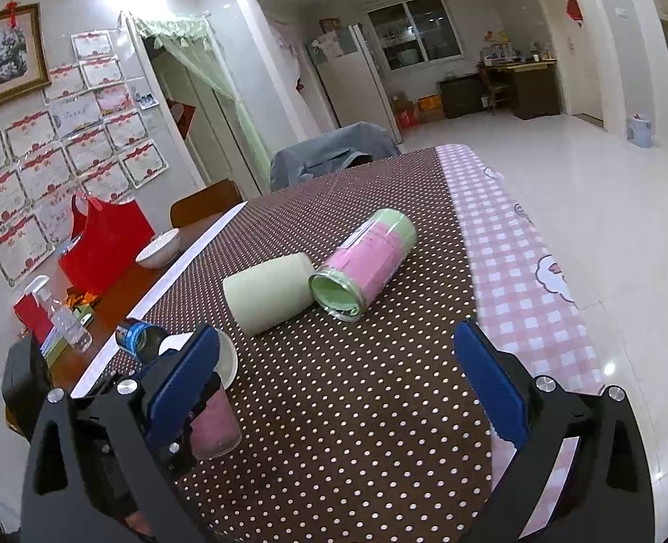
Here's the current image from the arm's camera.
Depth-wise, of the spot at (127, 111) and the spot at (301, 258), the nearer is the spot at (301, 258).
Of the spot at (268, 66) and the spot at (131, 264), the one in front from the camera's view is the spot at (131, 264).
Measured from the camera, the spot at (427, 142) is 317.1cm away.
Going straight from the spot at (268, 66) to the spot at (127, 111) covers 130.6cm.
The camera is separated from the spot at (444, 80) by 377.4cm.
